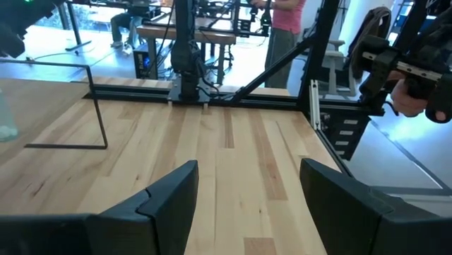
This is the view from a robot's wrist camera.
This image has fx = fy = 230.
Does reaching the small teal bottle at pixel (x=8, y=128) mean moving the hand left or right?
left
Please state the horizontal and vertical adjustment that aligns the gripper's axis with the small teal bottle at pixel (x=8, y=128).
26.6 cm to the left / 3.3 cm down
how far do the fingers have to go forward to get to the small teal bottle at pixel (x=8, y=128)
15.1 cm
